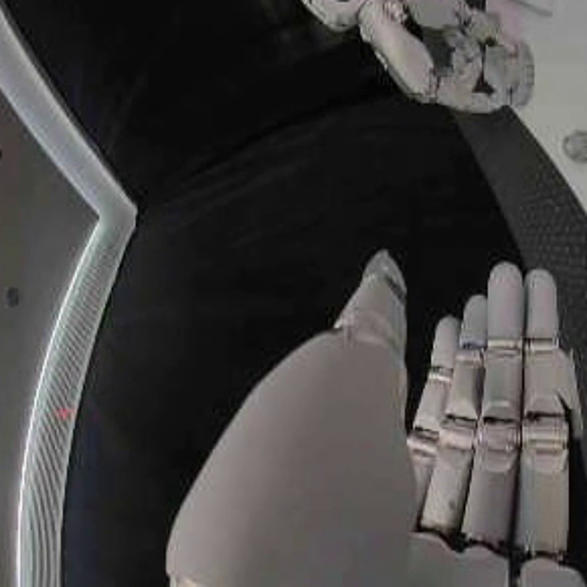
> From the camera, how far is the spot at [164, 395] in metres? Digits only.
0.910
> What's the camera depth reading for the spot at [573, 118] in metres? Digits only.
0.142
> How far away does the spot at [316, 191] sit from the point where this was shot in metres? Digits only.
1.049
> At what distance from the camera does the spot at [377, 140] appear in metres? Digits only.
1.074
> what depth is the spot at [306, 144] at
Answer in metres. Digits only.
1.262
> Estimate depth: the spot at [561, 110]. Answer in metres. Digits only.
0.158
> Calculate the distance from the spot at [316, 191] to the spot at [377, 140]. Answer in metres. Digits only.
0.314
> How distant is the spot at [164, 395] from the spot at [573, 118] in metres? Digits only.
1.095
